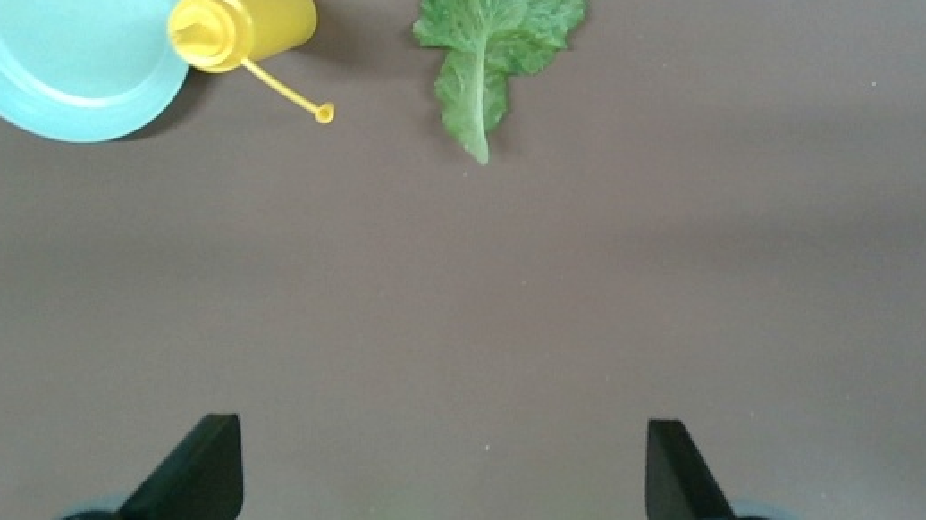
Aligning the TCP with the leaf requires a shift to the right.
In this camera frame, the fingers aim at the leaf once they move up.
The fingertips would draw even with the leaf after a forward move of 34.9 centimetres.
